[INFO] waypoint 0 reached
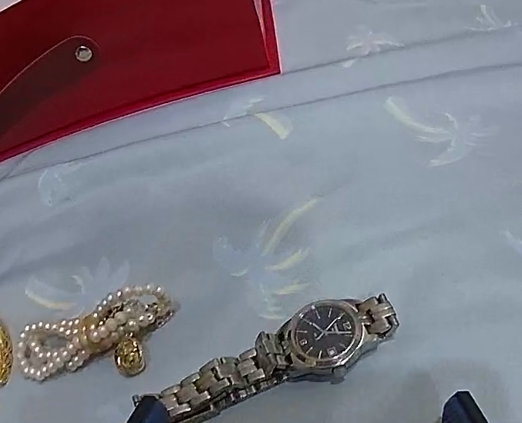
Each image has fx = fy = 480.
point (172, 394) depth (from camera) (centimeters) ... 13.6
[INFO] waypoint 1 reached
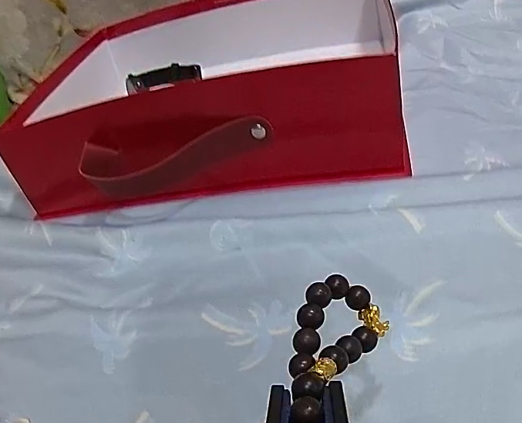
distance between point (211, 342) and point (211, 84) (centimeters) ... 16.0
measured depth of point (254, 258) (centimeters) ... 28.0
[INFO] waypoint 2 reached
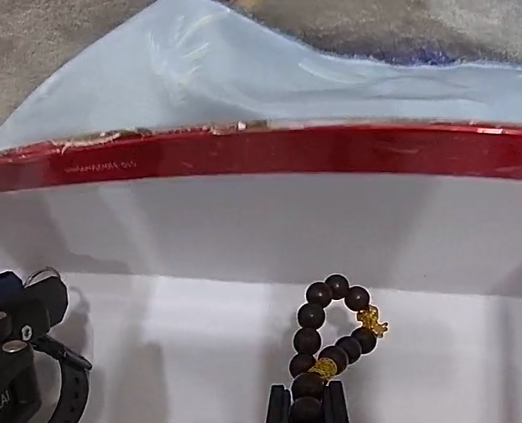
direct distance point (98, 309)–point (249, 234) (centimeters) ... 9.9
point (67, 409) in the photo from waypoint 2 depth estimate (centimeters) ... 18.0
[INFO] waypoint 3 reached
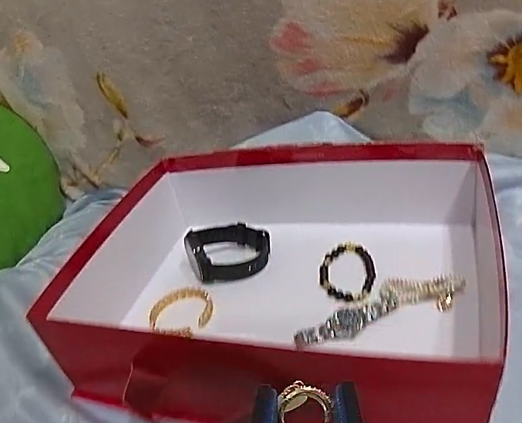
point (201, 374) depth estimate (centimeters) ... 28.1
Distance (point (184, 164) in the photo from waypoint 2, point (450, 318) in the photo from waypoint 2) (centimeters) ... 11.1
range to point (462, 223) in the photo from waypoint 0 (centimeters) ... 15.9
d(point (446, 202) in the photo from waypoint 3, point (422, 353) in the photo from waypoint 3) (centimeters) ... 16.6
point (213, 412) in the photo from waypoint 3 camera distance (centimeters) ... 30.2
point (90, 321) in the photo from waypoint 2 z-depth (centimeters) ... 21.6
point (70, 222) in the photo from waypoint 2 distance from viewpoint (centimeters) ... 18.6
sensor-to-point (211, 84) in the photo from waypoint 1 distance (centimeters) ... 29.9
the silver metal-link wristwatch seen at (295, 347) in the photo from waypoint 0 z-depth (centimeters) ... 13.7
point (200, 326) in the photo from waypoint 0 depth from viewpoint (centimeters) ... 15.6
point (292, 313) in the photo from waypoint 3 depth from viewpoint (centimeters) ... 39.1
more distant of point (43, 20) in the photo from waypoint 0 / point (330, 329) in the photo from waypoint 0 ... point (43, 20) in the photo from waypoint 0
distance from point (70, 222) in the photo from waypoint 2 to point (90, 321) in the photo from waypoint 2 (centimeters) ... 5.6
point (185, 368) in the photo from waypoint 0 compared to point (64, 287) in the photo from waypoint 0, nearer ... point (185, 368) in the photo from waypoint 0
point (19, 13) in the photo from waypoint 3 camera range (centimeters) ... 52.8
